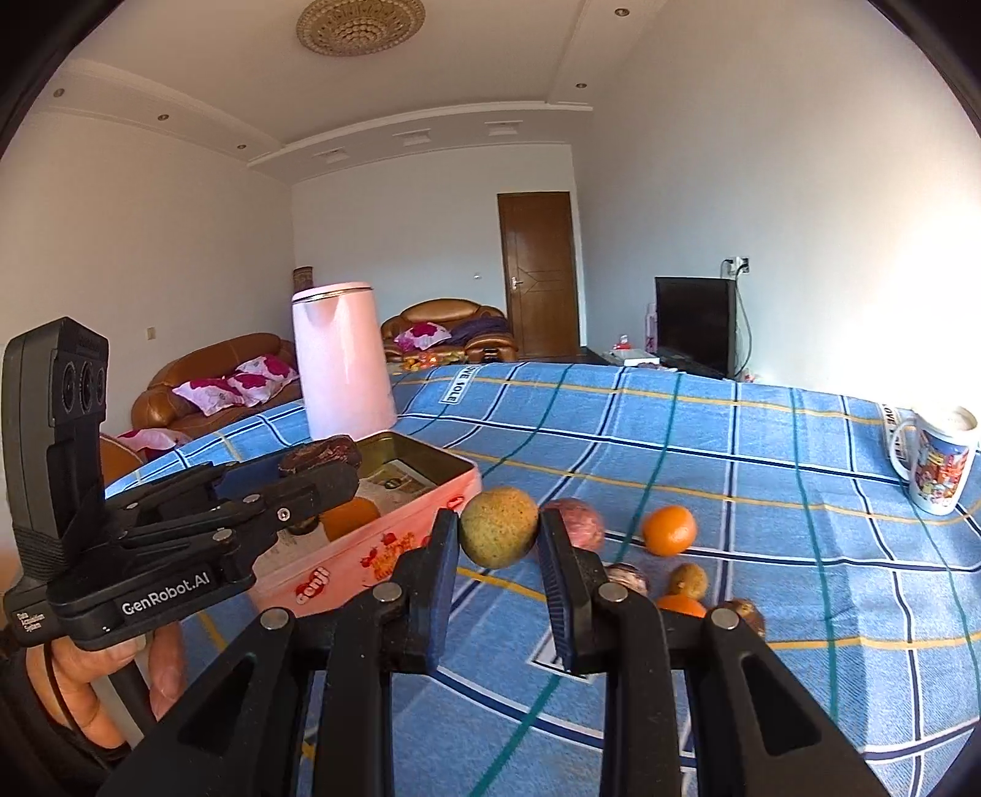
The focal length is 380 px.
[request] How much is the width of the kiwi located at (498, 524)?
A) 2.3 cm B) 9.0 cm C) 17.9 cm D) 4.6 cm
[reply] A) 2.3 cm
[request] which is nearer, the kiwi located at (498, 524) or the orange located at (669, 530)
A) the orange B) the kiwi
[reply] B) the kiwi
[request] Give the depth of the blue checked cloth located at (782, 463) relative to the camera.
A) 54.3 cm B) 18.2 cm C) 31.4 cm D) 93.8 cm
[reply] C) 31.4 cm
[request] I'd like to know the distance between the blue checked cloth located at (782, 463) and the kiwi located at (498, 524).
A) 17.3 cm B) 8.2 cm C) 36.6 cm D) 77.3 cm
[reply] C) 36.6 cm
